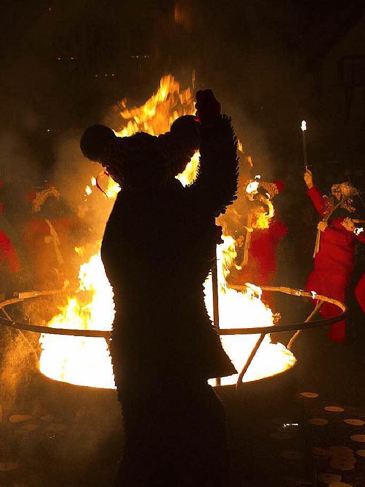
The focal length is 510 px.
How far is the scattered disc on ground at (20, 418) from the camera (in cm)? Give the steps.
Edges: (8, 419), (31, 417)
True span ≈ 17.1 cm
Span in the image = √((31 - 8)² + (419 - 417)²) = 23 px
Depth = focal length · true span / span in the image = 510 · 17.1 / 23 = 379.2 cm
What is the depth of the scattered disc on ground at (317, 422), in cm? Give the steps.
Edges: (308, 421), (328, 421)
True span ≈ 15.3 cm
Span in the image = 328 - 308 = 20 px
Depth = focal length · true span / span in the image = 510 · 15.3 / 20 = 390.1 cm
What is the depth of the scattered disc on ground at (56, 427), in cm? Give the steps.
Edges: (46, 431), (62, 424)
True span ≈ 11.8 cm
Span in the image = √((62 - 46)² + (431 - 424)²) = 17 px
Depth = focal length · true span / span in the image = 510 · 11.8 / 17 = 354.0 cm
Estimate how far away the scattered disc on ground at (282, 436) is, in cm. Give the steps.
Edges: (271, 436), (293, 436)
True span ≈ 15.0 cm
Span in the image = 293 - 271 = 22 px
Depth = focal length · true span / span in the image = 510 · 15.0 / 22 = 347.7 cm
